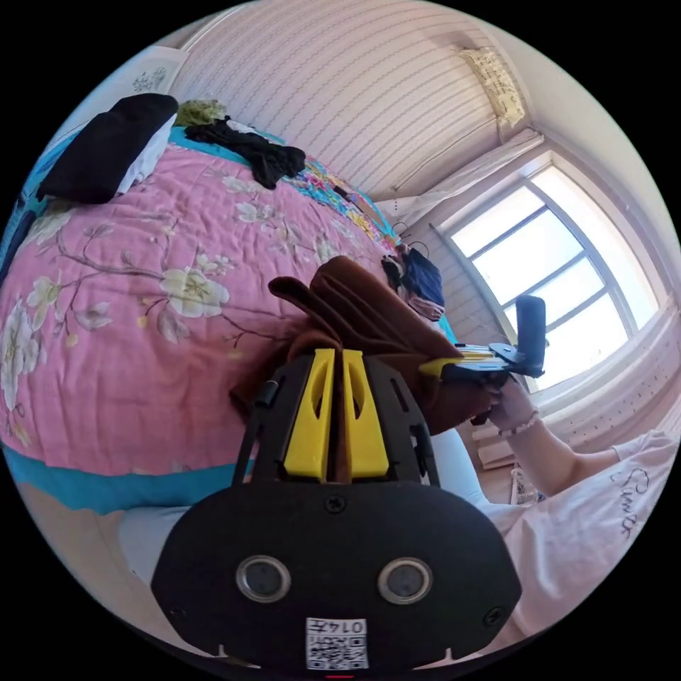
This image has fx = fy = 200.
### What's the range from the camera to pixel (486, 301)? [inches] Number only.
56

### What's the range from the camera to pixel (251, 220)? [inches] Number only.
14

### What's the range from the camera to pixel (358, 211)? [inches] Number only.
41

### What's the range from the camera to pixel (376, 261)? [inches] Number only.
30

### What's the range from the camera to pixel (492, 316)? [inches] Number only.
54

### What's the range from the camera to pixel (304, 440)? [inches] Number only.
3

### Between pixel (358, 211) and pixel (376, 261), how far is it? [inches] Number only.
22

